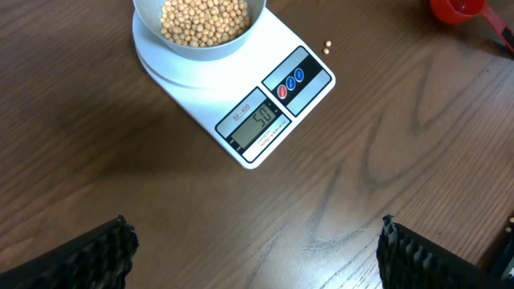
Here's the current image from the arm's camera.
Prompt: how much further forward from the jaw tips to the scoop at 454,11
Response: Around 29.5 centimetres to go.

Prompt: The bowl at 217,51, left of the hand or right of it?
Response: Hmm, left.

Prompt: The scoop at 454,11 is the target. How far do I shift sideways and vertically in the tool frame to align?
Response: You'd move 24.5 centimetres right and 8.0 centimetres up.

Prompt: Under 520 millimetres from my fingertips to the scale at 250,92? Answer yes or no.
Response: Yes

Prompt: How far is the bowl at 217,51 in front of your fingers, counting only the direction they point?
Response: Roughly 17.6 centimetres ahead of the tips.

